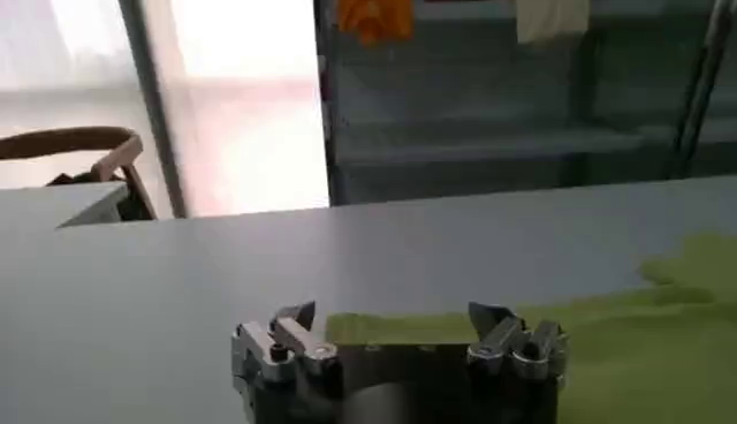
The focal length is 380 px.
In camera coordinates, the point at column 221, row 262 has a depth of 396 mm.
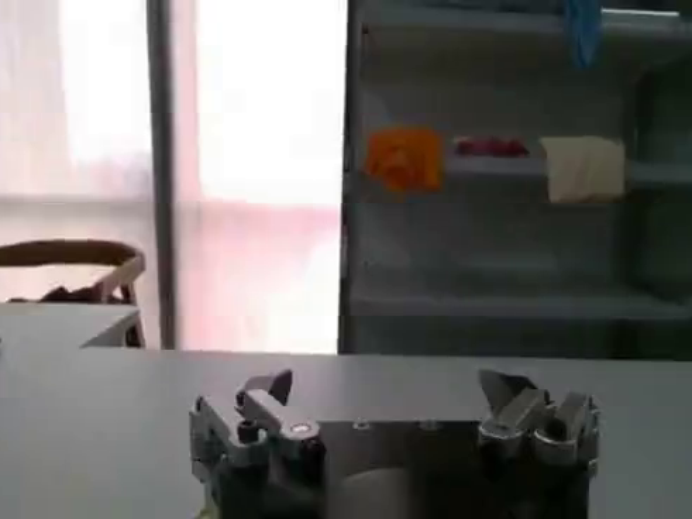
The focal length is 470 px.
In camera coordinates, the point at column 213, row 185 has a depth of 1765 mm.
